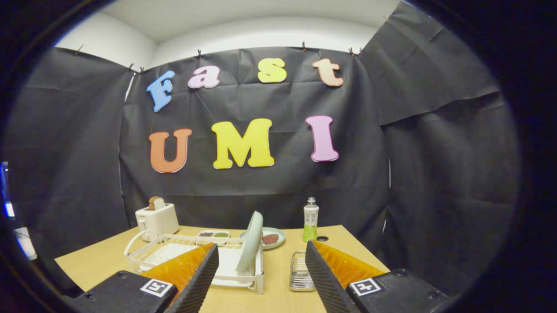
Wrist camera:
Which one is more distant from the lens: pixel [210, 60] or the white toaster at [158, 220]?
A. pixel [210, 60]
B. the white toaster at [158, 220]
A. pixel [210, 60]
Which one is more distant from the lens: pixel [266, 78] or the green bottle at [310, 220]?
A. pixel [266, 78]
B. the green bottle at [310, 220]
A. pixel [266, 78]
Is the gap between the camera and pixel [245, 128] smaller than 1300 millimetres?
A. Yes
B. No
A. Yes
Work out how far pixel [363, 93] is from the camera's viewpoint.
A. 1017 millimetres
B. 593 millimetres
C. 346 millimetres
A. 1017 millimetres
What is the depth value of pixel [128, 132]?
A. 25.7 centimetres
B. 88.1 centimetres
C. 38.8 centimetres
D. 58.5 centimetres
B. 88.1 centimetres
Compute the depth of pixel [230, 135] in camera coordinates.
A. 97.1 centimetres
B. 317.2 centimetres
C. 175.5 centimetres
A. 97.1 centimetres
